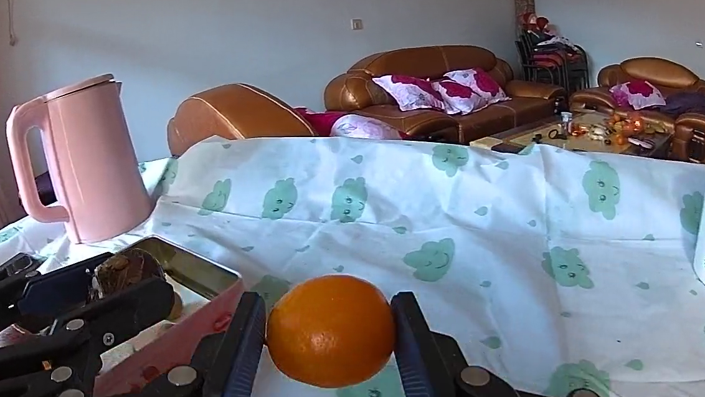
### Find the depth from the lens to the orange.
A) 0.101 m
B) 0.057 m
A

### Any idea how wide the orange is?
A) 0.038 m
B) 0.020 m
A

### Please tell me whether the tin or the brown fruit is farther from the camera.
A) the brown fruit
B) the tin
B

